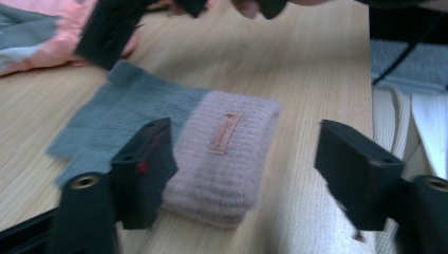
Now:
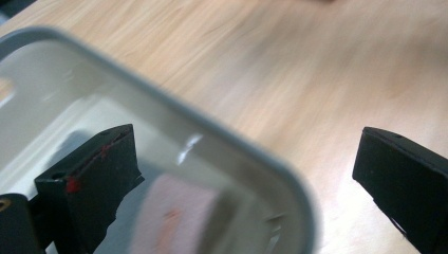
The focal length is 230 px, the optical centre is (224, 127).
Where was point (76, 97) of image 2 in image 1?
out of view
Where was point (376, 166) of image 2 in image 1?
on the gripper
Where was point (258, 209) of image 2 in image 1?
out of view
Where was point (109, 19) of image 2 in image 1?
out of view
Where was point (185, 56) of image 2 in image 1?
out of view
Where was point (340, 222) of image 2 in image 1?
out of view
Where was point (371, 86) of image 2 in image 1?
hidden
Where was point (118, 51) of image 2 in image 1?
out of view
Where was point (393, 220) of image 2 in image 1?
on the gripper
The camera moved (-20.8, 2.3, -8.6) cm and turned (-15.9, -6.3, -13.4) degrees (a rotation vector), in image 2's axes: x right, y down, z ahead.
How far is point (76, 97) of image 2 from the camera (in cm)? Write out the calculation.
In image 1: out of view, so can't triangulate
Depth by eye ≈ 25.2 cm
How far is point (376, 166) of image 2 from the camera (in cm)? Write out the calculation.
In image 1: it moves with the camera, so can't triangulate
Depth by eye ≈ 7.9 cm
